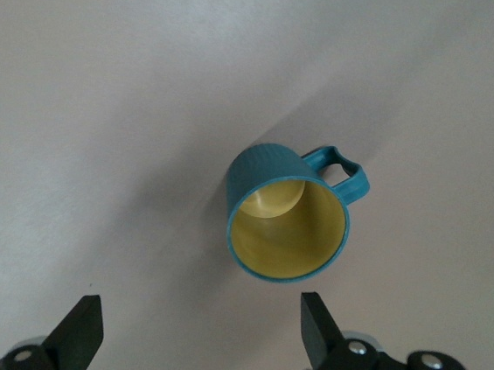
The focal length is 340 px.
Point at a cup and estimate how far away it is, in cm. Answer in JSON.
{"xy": [288, 224], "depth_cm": 30.9}
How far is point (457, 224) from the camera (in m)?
0.343
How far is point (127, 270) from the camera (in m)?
0.349
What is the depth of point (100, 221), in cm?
32.8
